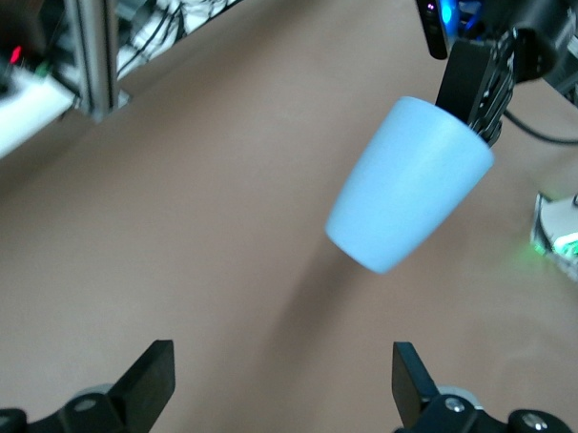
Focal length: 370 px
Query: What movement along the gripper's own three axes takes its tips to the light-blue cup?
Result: To get to the light-blue cup: 0.086m right, 0.086m up and 0.082m forward.
